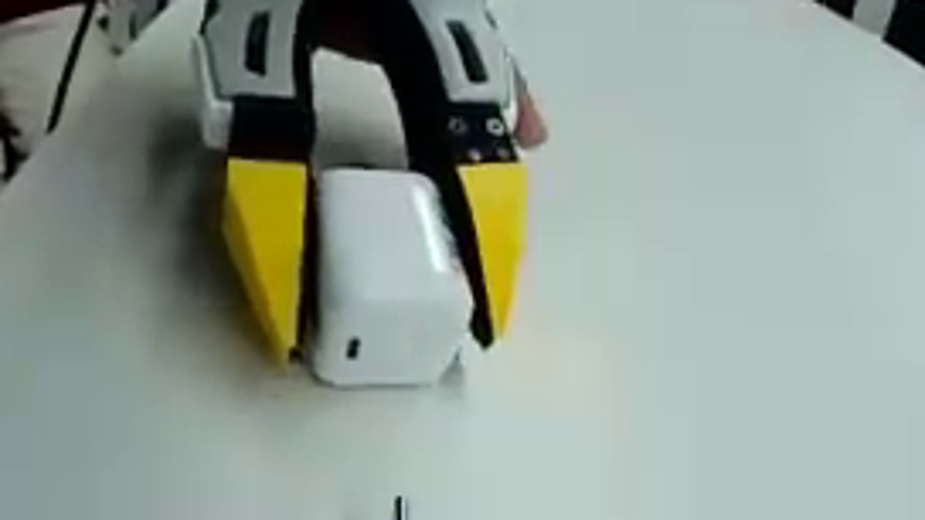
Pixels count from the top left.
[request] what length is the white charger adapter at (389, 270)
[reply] About 5.6 cm.
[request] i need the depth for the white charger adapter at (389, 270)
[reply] About 16.9 cm.
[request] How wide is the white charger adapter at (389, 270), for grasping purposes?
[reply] About 3.5 cm.
